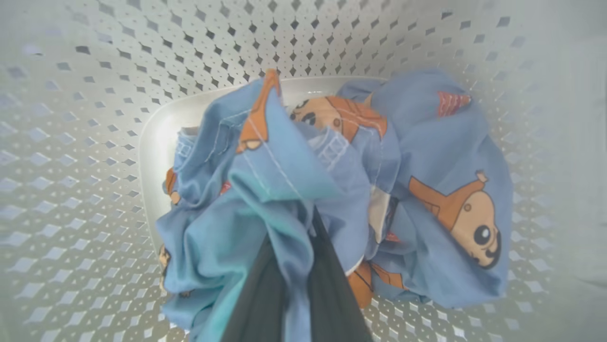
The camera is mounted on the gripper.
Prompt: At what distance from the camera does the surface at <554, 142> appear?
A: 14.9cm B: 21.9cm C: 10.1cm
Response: C

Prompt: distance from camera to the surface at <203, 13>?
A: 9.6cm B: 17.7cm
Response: A

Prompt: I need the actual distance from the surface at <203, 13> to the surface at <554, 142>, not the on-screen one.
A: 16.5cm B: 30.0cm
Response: A

